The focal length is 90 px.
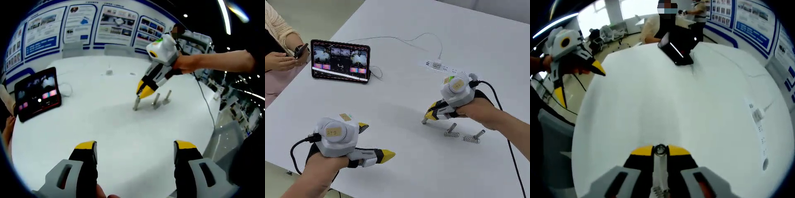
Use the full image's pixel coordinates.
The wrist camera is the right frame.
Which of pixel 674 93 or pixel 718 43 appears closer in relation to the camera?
pixel 674 93

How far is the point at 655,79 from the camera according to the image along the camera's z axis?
0.279m

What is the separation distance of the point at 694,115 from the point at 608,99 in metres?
0.245

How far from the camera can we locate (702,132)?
178 millimetres

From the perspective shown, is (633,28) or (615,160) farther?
(633,28)

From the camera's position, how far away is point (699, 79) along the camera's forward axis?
0.890ft

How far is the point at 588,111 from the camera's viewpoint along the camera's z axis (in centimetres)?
22.7

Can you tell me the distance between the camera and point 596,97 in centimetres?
25.7

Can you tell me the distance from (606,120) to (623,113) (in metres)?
0.053

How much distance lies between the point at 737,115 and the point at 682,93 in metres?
0.172

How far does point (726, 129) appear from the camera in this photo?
0.569 feet

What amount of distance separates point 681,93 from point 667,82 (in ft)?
0.177

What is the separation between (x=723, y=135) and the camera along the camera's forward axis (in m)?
0.167

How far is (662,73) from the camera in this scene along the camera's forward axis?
29.3 cm

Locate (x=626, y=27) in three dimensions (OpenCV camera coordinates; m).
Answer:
(-1.498, -3.052, 2.785)

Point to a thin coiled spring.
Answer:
(658,191)

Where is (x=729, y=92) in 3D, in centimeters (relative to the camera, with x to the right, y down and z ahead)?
(20.9, -2.3, 23.5)

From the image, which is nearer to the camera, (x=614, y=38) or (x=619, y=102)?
(x=619, y=102)
